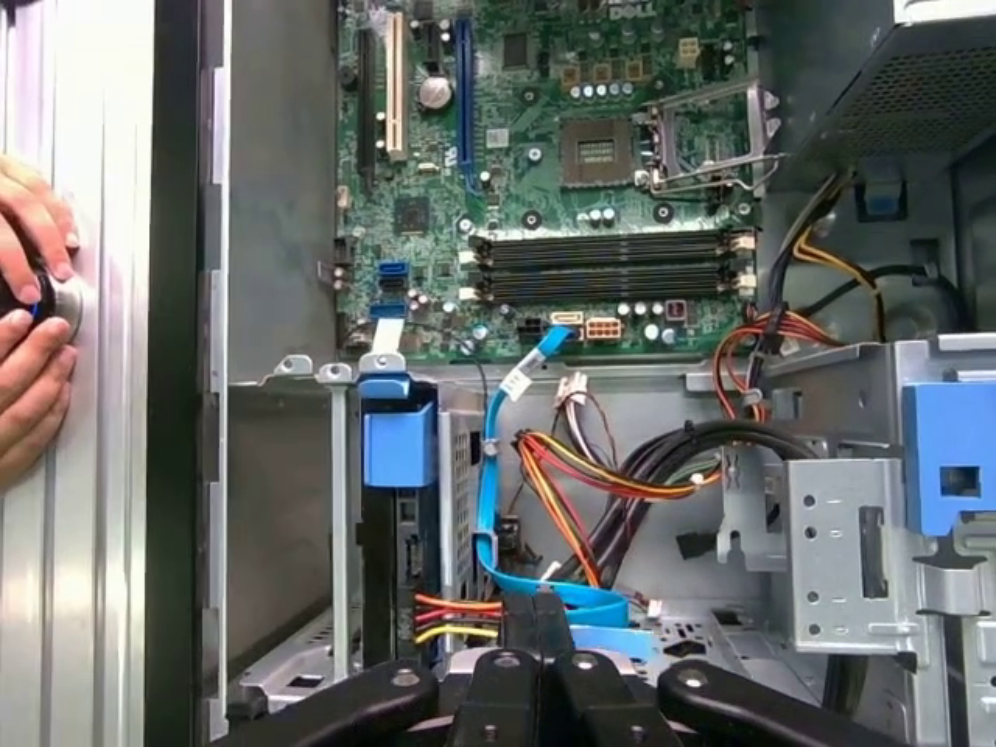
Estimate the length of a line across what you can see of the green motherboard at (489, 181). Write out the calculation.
Real size ≈ 24.5 cm
Edges: (338, 181), (755, 181)
Size in pixels = 755 − 338 = 417 px
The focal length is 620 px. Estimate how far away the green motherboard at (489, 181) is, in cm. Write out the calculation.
Depth = focal length × real size / size in pixels = 620 × 24.5 / 417 = 36.4 cm
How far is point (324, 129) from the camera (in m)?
0.373
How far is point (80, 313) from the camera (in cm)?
42.0
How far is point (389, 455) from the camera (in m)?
0.221
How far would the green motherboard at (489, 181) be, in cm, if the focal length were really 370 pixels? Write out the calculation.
Depth = focal length × real size / size in pixels = 370 × 24.5 / 417 = 21.7 cm
